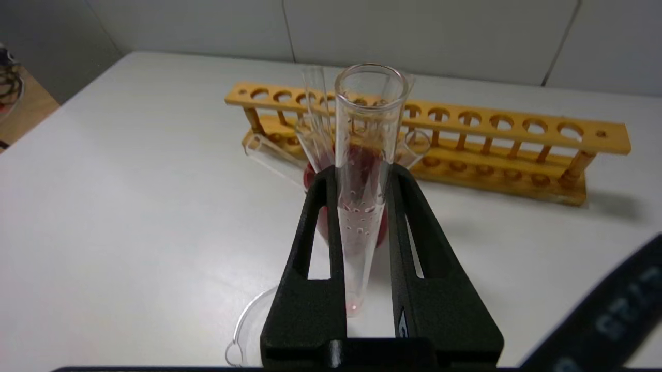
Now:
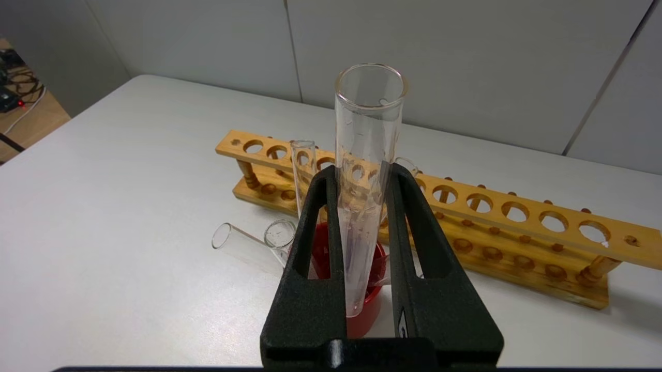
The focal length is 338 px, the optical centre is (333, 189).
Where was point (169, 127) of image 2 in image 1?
[170, 96]
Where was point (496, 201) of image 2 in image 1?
[484, 116]
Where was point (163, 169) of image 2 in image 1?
[171, 132]
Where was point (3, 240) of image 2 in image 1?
[31, 206]
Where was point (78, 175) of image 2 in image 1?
[90, 145]
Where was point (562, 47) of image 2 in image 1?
out of view
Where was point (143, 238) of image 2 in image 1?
[163, 191]
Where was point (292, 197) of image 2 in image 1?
[298, 143]
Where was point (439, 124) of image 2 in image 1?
[427, 69]
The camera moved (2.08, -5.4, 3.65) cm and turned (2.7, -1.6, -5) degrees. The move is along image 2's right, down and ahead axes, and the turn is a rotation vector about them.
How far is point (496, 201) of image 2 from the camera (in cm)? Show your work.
In image 1: (484, 116)
Lens distortion: small
With the camera's turn undone = (484, 116) rotated by (-2.7, 1.6, 5) degrees = (499, 146)
Shift in y = 146 - 201 = -55 px
Pixels from centre = 146 - 189 = -43 px
Depth = (focal length × move down - pixels from centre × move ahead) / shift = (338 × (-5.4) - (-43) × 3.65) / (-55) = (-1825.2 - (-156.95)) / (-55) = -1668.25 / (-55) = 30.3 cm
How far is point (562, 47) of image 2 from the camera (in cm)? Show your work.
In image 1: out of view, so can't triangulate
Estimated depth ≈ 36.1 cm
